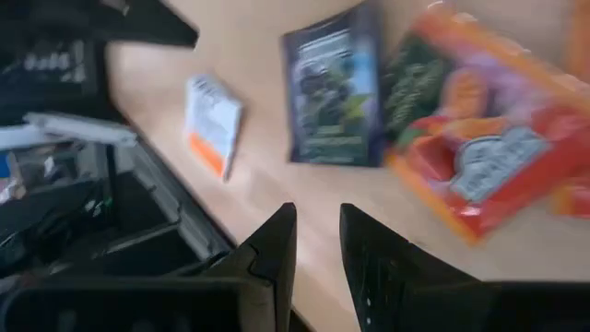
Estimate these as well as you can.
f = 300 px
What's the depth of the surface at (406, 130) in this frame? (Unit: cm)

13.2

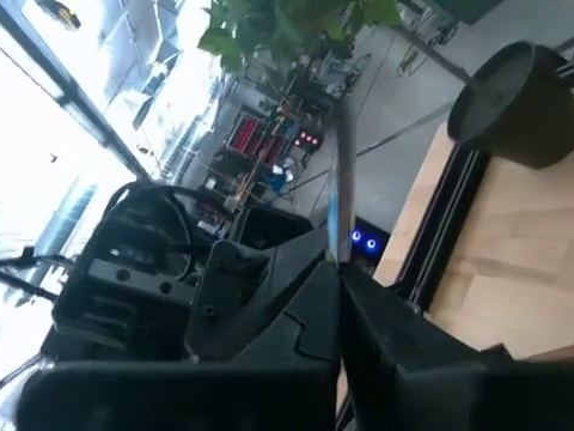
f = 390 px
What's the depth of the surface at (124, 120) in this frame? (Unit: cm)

395.9

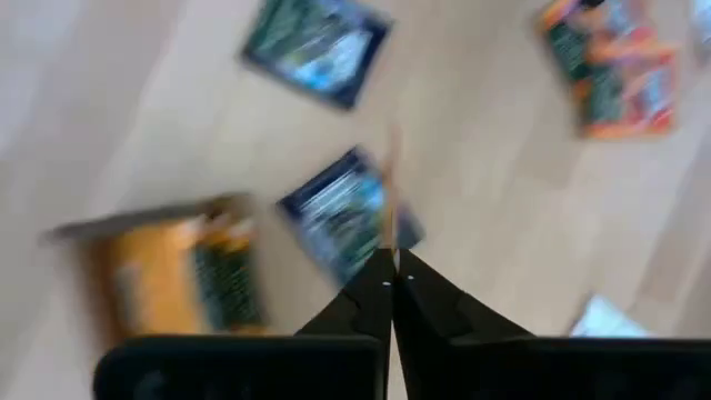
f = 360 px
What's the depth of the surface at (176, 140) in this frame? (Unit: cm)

21.3

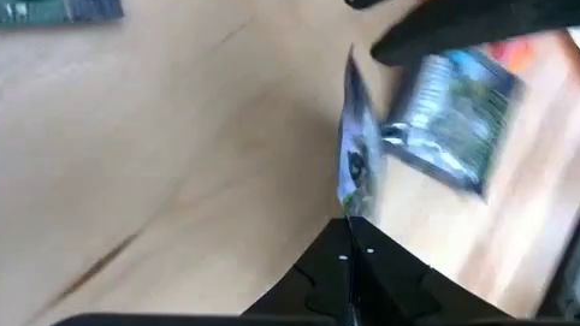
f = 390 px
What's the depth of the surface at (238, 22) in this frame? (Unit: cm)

12.6

